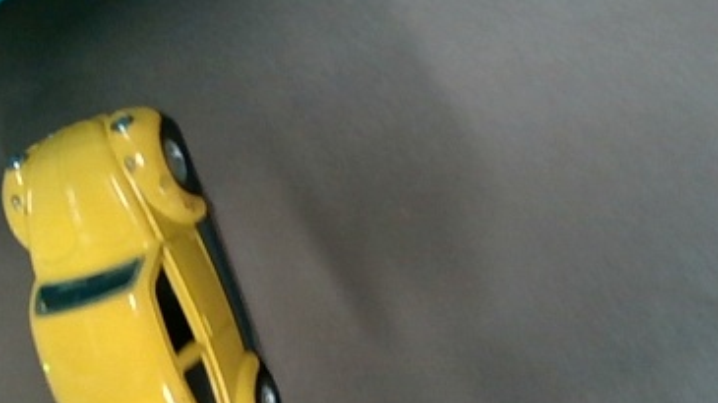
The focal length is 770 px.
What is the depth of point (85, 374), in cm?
17.9
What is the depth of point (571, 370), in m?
0.190
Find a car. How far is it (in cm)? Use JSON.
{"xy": [166, 394], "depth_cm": 17.7}
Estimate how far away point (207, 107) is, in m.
0.194
